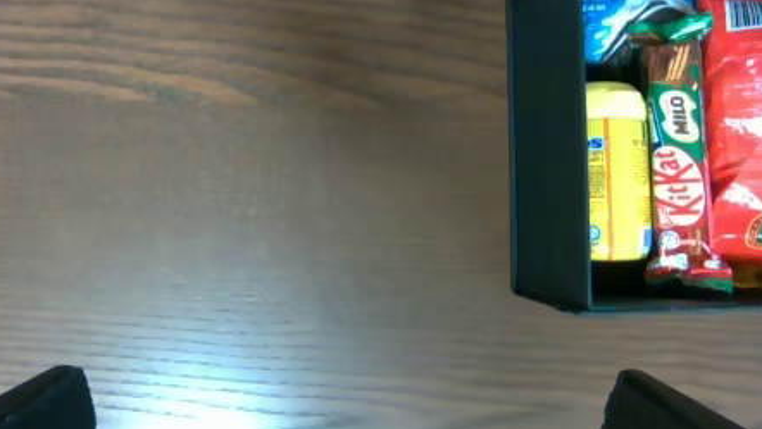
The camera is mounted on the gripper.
Centering the tool tip on the KitKat bar at (676, 173) calls for a sideways translation of 16.8 cm to the right.
The camera sees the KitKat bar at (676, 173) at a depth of 28.0 cm.
